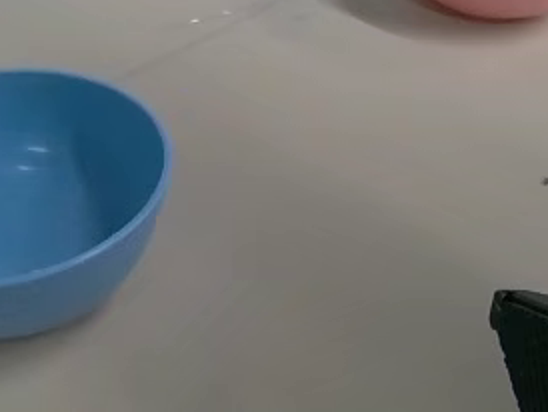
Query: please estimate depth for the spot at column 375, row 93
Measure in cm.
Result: 42.2 centimetres
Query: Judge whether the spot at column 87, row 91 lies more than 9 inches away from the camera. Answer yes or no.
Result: yes
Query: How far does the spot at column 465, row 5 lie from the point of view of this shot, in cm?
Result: 46.9 centimetres
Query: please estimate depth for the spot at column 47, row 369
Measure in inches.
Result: 10.5 inches
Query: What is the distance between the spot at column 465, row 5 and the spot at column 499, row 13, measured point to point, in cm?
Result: 1.9 centimetres
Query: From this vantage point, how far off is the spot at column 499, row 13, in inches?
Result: 18.4 inches
